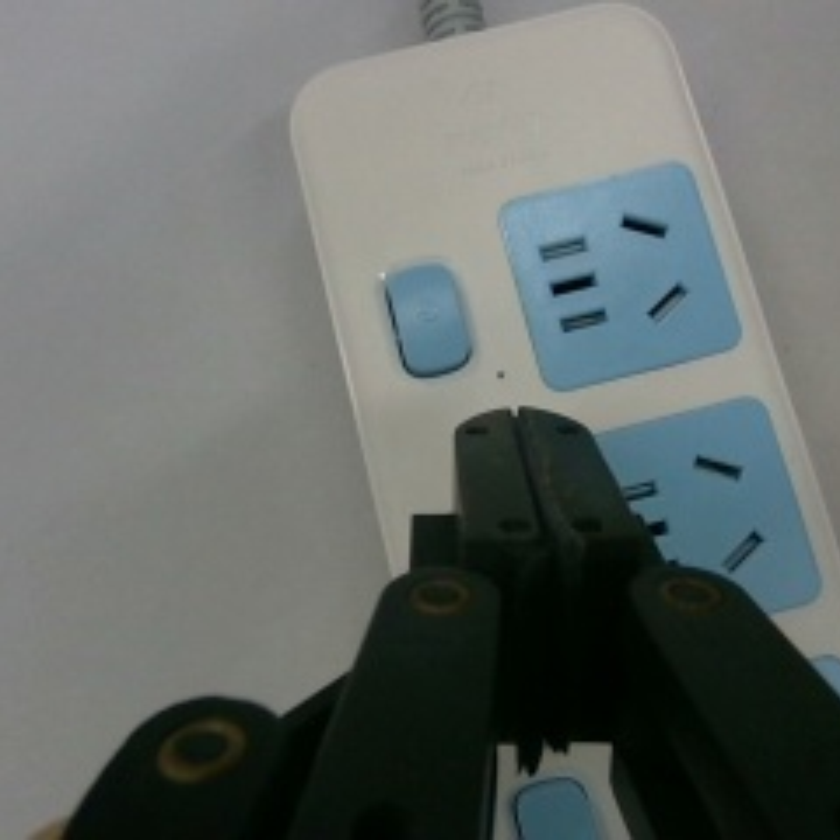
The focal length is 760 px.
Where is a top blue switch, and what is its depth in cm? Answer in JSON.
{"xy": [425, 320], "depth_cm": 12.8}
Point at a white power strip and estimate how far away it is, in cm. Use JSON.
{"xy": [414, 194], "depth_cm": 13.3}
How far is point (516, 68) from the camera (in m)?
0.136
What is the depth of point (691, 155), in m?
0.133
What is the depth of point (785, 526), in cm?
12.3
